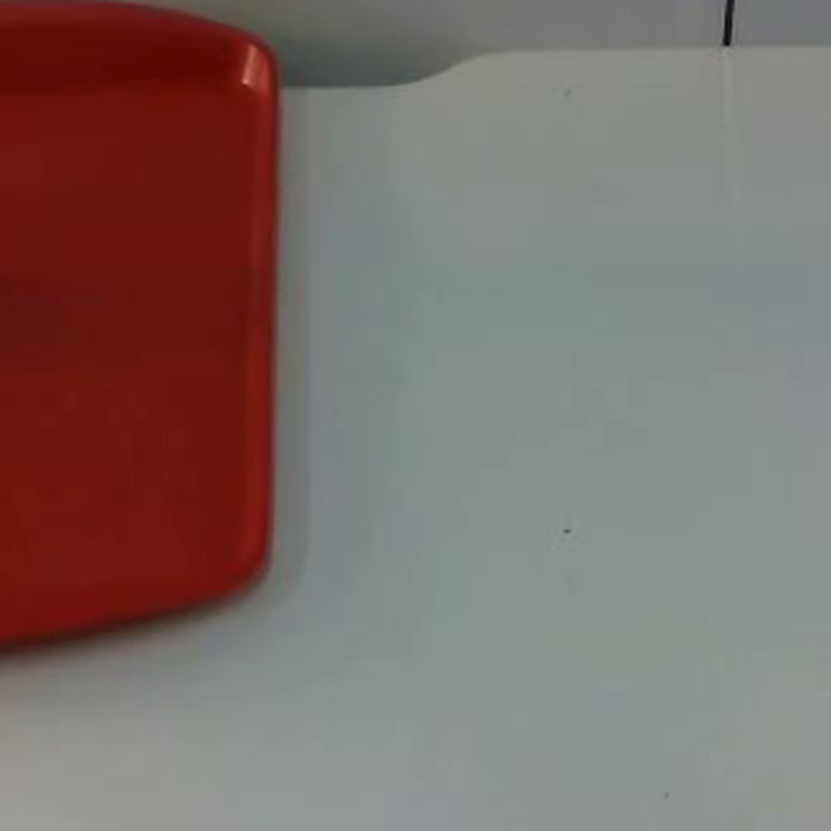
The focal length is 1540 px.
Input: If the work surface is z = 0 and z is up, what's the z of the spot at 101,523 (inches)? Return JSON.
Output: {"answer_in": 0.0}
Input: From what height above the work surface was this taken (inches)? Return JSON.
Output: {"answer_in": 15.2}
